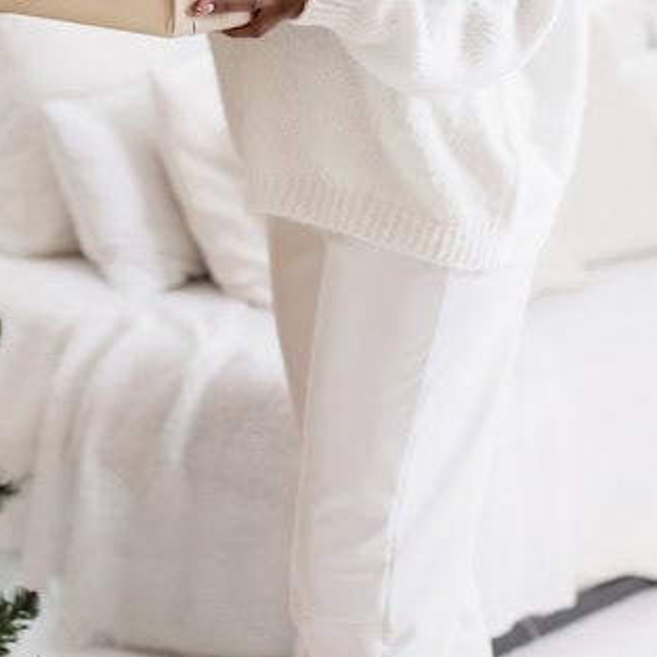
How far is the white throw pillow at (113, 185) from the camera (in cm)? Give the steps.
Endpoints: (96, 92), (156, 293)
Actual size ≈ 28.7 cm
Size in the image = √((156 - 96)² + (293 - 92)²) = 210 px
Focal length ≈ 2440 px
Depth = focal length · actual size / size in the image = 2440 · 28.7 / 210 = 333.5 cm
